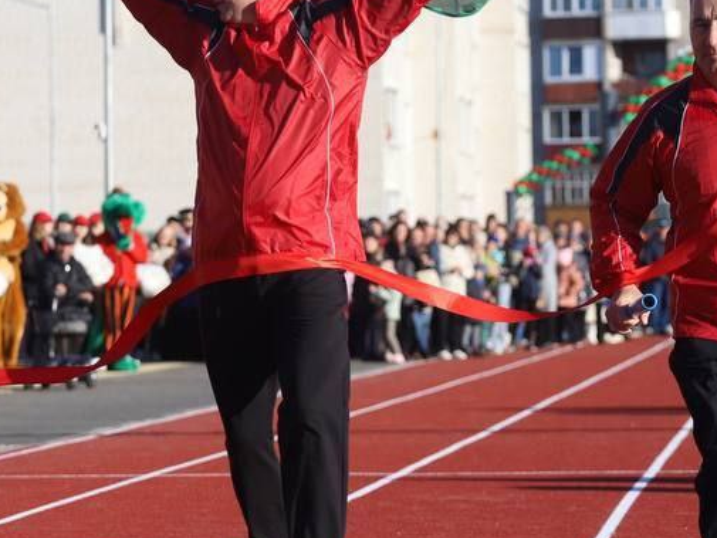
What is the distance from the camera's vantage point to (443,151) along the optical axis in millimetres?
67945

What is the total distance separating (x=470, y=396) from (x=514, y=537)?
46.0 feet

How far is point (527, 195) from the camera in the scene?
74.8 m

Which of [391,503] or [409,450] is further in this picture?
[409,450]

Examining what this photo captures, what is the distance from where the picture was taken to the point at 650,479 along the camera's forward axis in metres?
14.8

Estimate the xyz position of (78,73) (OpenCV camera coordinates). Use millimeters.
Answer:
(-6403, -4481, 60951)

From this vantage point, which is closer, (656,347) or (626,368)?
(626,368)

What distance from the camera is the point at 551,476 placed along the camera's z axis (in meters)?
15.2

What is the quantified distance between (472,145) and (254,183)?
229 ft

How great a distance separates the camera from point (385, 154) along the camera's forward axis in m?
59.2

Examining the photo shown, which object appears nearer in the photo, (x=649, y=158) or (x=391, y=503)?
(x=649, y=158)

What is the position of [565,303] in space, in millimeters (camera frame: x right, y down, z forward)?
(3331, 545, 42998)

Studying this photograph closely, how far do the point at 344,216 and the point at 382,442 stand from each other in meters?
10.6

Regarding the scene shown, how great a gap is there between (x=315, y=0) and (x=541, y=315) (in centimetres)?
135

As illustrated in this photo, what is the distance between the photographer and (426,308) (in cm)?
3729

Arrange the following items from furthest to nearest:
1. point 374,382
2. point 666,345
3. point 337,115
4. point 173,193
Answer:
point 173,193
point 666,345
point 374,382
point 337,115

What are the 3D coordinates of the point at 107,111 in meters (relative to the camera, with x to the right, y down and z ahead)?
(-4.45, -2.79, 47.15)

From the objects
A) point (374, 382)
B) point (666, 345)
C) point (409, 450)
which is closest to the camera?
point (409, 450)

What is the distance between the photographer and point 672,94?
8.35 meters

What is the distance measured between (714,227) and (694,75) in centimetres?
53

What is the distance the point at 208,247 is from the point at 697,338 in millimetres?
1520

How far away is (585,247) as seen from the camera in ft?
162

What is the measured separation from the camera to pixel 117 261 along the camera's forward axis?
3000 centimetres
